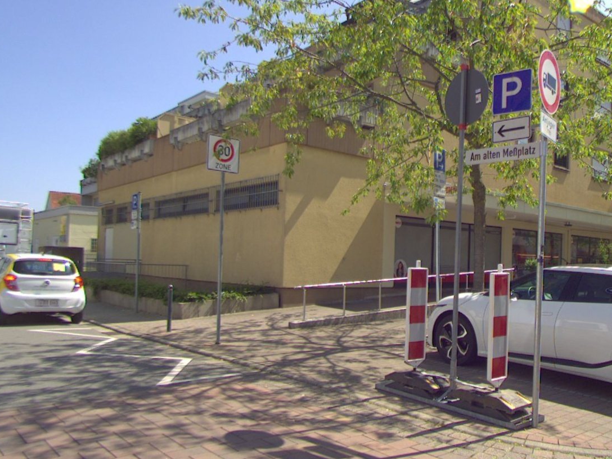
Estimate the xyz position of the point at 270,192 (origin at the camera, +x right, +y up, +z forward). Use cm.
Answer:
(-93, 98, 1567)

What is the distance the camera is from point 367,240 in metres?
16.6

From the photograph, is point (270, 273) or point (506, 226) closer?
point (270, 273)

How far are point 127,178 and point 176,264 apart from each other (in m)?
6.32

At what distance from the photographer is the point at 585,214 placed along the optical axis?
20019mm

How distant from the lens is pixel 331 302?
623 inches

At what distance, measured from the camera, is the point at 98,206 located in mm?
29003

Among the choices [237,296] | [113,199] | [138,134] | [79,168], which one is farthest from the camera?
[79,168]

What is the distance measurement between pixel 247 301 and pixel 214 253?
14.0 ft

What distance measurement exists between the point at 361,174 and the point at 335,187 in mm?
1044

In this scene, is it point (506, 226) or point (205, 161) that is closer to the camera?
point (205, 161)

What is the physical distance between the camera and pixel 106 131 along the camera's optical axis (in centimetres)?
2628

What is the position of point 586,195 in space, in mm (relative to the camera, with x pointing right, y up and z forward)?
(12786, 1533, 24063)

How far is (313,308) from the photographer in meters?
14.8

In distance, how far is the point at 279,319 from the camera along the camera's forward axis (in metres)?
13.0

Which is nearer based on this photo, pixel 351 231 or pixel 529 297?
pixel 529 297

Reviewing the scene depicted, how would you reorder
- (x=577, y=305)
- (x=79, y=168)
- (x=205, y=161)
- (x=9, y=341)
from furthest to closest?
(x=79, y=168) > (x=9, y=341) > (x=205, y=161) > (x=577, y=305)

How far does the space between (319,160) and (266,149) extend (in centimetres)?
150

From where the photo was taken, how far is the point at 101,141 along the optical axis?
1040 inches

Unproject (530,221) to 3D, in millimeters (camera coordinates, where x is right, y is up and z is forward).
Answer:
(8899, 314, 21235)

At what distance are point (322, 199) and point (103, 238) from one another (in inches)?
634

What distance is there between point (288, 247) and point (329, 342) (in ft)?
18.2

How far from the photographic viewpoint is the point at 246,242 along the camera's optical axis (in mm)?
16614
